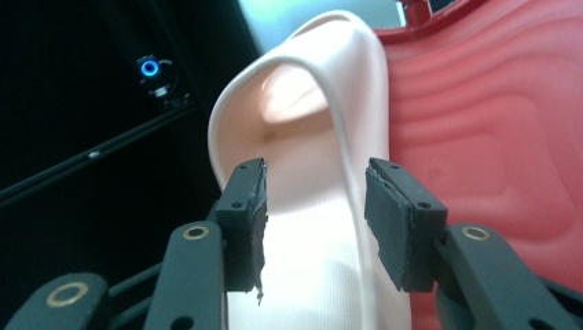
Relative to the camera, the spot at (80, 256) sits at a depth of 38 inches.
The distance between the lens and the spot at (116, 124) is 42 inches.
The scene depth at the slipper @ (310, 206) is 7 inches.
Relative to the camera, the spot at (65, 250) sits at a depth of 36 inches.
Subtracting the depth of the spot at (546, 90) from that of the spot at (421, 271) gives -3 inches.
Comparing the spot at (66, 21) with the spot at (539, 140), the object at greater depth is the spot at (66, 21).
